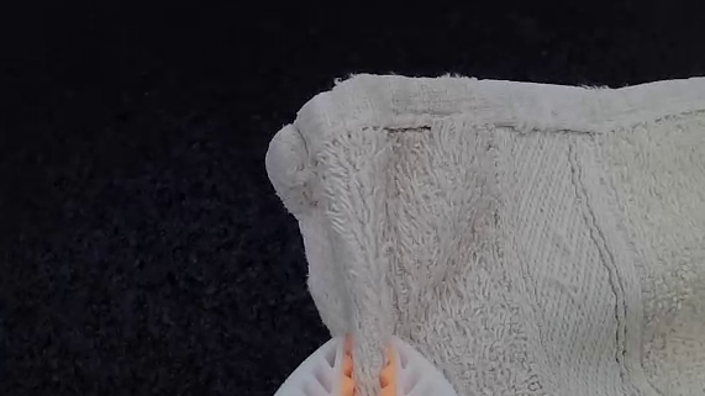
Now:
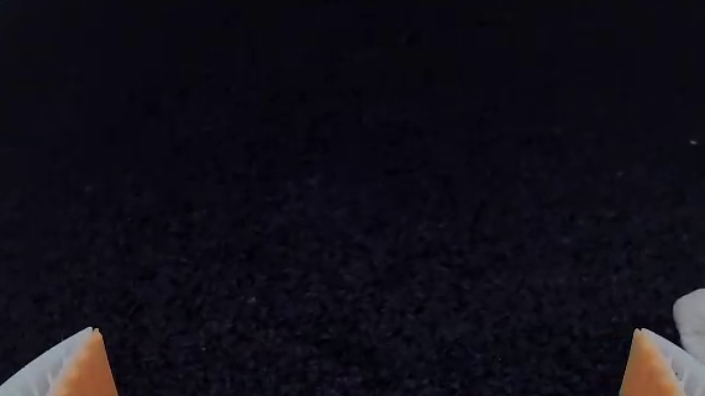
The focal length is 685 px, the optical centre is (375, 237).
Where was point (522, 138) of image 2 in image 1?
[150, 282]
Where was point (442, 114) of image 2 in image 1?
[68, 267]
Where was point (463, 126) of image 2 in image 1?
[88, 279]
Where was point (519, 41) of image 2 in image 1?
[157, 132]
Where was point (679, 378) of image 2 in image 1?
on the gripper
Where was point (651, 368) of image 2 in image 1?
on the gripper
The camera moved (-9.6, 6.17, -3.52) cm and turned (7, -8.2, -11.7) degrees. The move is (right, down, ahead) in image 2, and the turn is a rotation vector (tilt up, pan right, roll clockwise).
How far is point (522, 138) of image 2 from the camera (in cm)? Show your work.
Match in image 1: (150, 282)
Lens distortion: too large to triangulate
Estimated depth ≈ 23.6 cm
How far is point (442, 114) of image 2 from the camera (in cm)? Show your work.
Match in image 1: (68, 267)
Lens distortion: too large to triangulate
Estimated depth ≈ 24.3 cm
